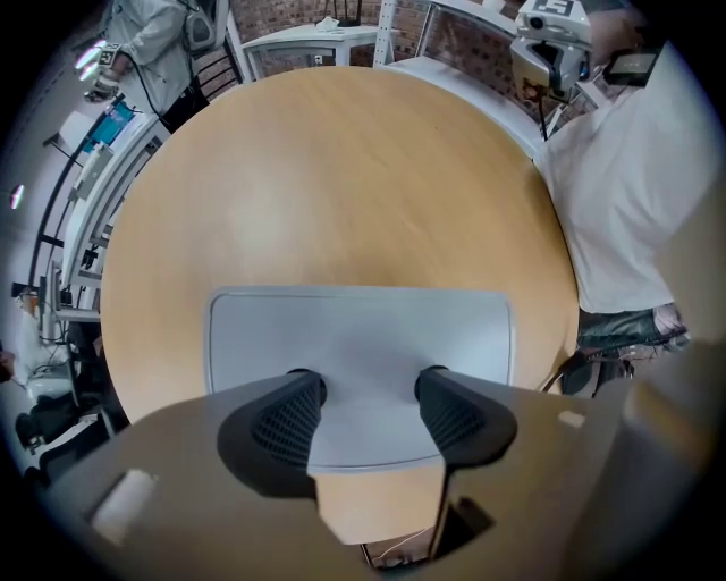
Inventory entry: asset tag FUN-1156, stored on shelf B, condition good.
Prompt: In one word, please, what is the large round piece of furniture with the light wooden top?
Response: Table

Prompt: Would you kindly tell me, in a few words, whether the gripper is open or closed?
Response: It is open.

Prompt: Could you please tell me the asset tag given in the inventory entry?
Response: The asset tag is FUN-1156.

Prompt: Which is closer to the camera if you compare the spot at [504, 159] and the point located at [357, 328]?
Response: The point located at [357, 328].

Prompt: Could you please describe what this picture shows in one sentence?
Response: A fisheye view from a gripper with two dark fingers over a grey rectangular panel on a round wooden table, with people and equipment around it in a room with brick walls.

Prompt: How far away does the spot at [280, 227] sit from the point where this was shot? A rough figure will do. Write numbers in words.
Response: Sixteen centimetres.

